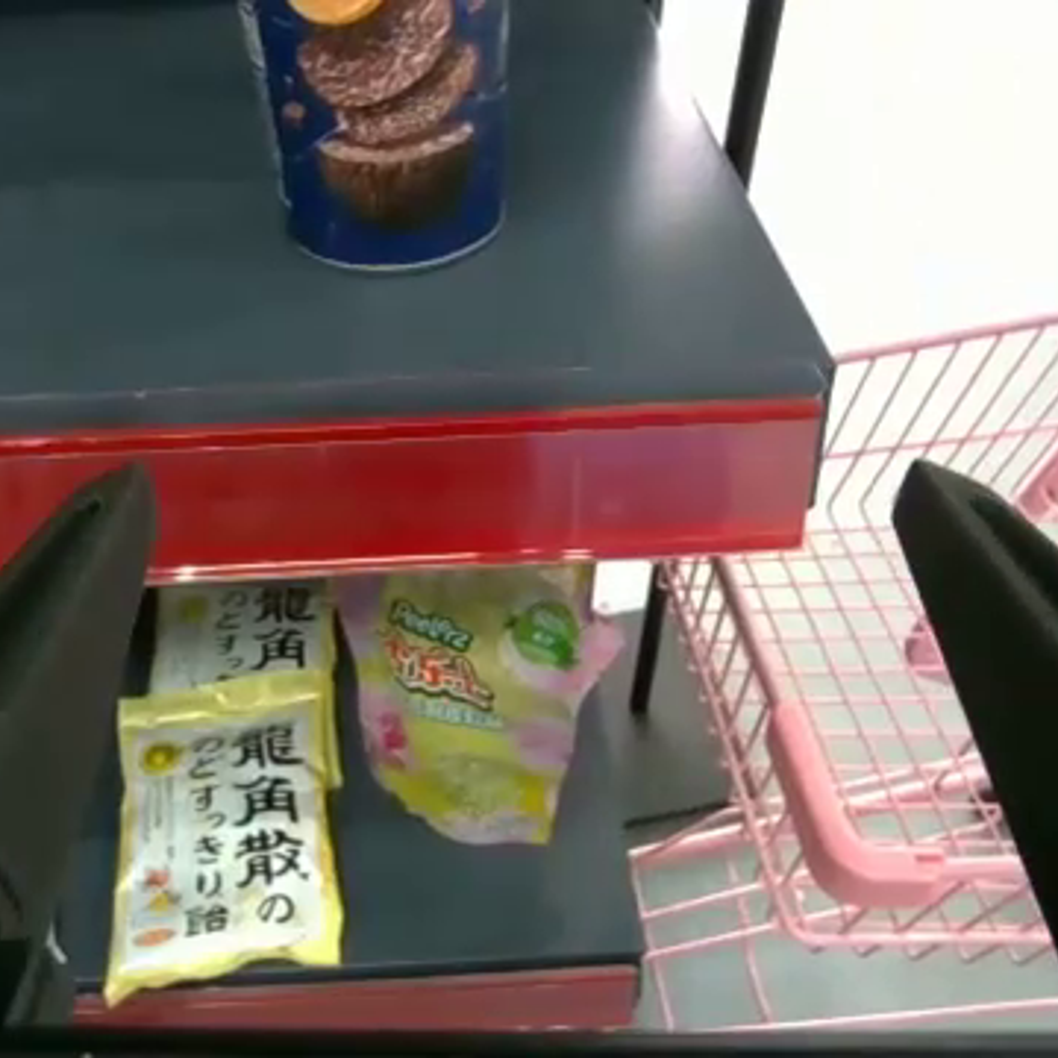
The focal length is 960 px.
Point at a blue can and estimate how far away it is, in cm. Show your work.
Position in the image: (380, 133)
Edges: (274, 135), (501, 135)
Size in the image = 501 - 274 = 227 px
Physical size ≈ 6.4 cm
Distance from the camera = focal length * physical size / size in the image = 960 * 6.4 / 227 = 27.1 cm
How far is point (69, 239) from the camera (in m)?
0.307
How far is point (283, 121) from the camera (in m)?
0.262
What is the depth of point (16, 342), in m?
0.268
